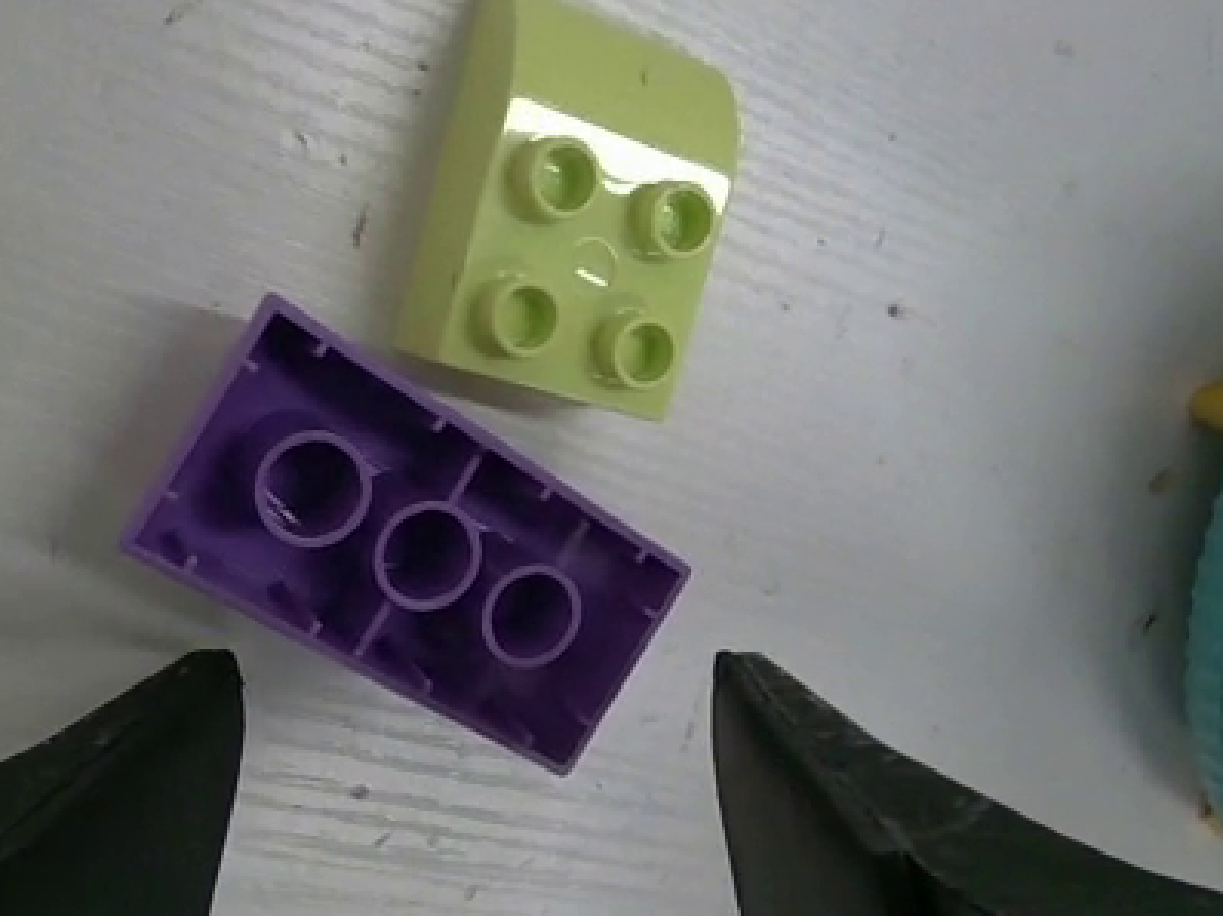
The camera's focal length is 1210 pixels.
### Relative to the purple lego at (x=327, y=499), is the camera's pointing error a rightward one?
Yes

### Drag the purple lego at (x=327, y=499) horizontally toward the nearest side edge of the frame. Which of its sides is at the back, left or right?
Right

